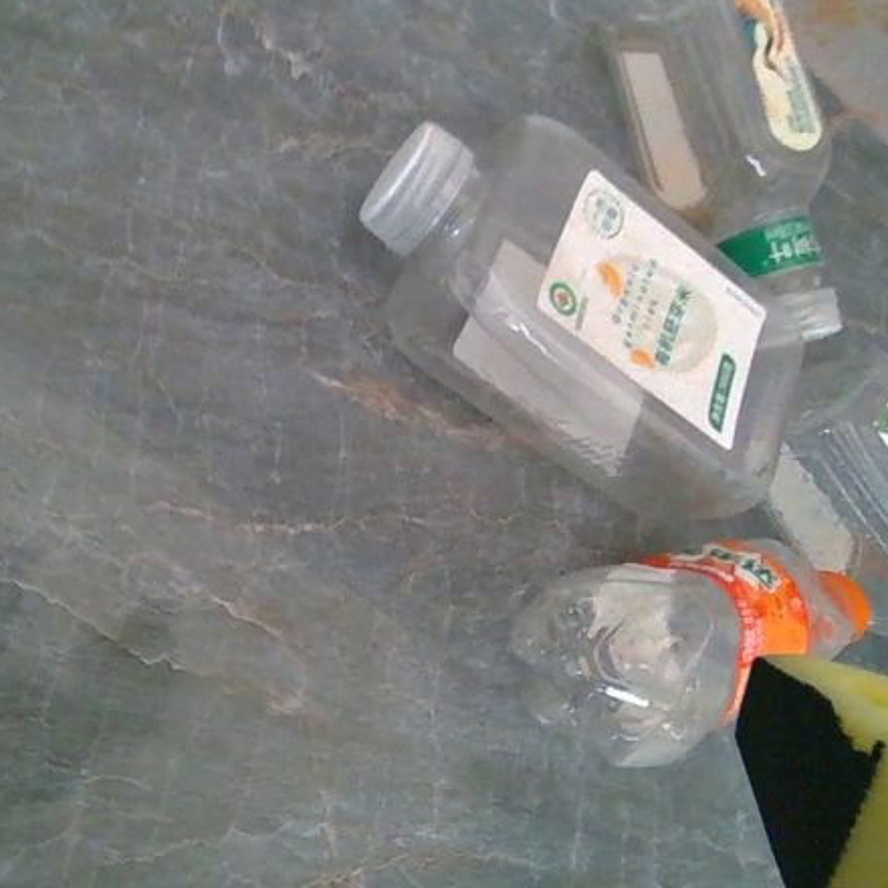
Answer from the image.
> To push the white label at [626, 287] away from the gripper, which side of it should your hand go on, left or right, as seen from the camera?
left
> For someone being photographed and looking back at this camera, is the white label at [626, 287] on their right or left?
left
